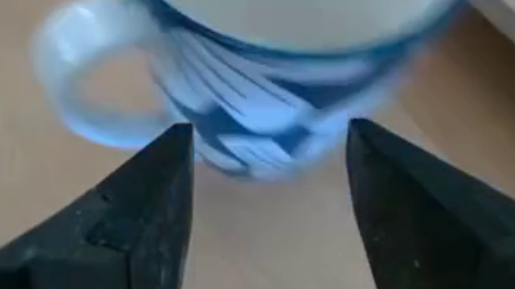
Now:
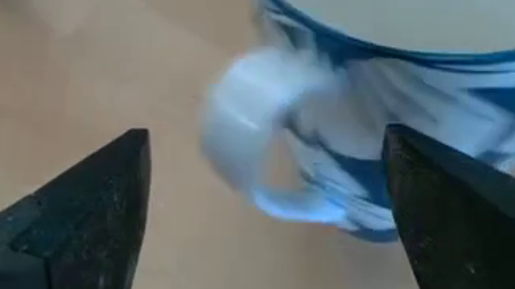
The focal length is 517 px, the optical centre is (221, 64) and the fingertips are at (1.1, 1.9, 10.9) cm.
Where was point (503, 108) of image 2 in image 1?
[302, 98]
